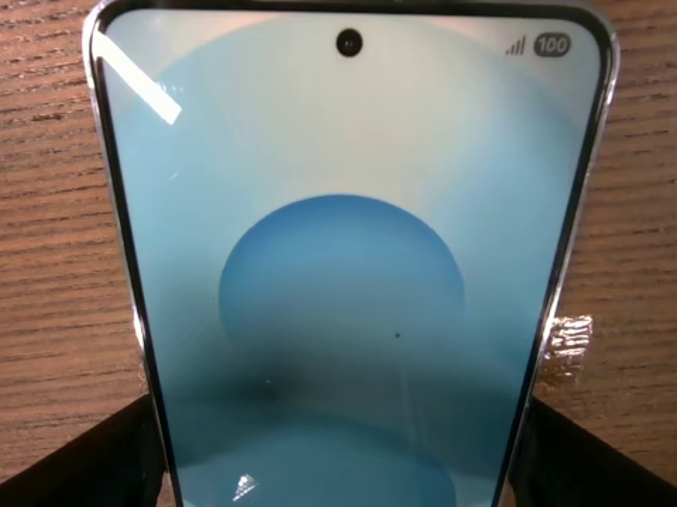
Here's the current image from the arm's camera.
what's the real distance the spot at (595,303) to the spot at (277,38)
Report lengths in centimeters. 7.3 centimetres
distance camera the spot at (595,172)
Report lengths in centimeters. 7.6 centimetres
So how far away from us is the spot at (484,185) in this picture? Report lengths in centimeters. 6.7 centimetres
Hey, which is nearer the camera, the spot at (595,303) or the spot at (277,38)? The spot at (277,38)
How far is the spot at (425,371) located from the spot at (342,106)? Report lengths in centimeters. 4.6 centimetres
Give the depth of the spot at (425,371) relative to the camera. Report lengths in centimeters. 7.9 centimetres
